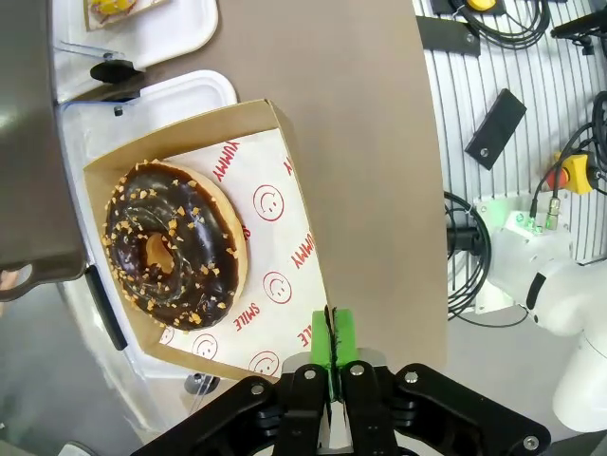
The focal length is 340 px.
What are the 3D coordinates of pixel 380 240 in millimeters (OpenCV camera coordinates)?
(108, 11, 470)

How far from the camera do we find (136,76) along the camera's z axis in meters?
0.41

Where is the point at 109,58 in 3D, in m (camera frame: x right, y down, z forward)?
(-0.254, -0.229, 0.361)

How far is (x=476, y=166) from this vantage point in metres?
0.57

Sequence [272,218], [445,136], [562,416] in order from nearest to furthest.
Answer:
[272,218] → [562,416] → [445,136]

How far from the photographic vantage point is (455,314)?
2.052 feet

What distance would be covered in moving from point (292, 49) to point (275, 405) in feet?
1.37

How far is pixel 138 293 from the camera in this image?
180 millimetres

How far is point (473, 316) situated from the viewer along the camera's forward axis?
664 millimetres

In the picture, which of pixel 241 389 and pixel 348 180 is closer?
pixel 241 389

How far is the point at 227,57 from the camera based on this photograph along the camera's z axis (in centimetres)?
40.6

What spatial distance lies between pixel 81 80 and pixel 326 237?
0.44 m

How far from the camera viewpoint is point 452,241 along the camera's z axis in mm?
584

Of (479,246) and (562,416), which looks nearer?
(562,416)

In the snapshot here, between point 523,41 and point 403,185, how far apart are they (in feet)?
1.28

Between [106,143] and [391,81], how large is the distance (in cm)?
40.7

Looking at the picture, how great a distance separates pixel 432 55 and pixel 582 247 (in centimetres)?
53.9

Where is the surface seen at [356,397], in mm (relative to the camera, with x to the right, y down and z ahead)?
(16, 48, 92)

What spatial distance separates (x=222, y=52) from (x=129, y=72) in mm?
130

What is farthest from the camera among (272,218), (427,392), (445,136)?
(445,136)

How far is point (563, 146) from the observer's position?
0.54 metres

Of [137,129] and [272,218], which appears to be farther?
[137,129]

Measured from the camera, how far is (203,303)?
0.557ft
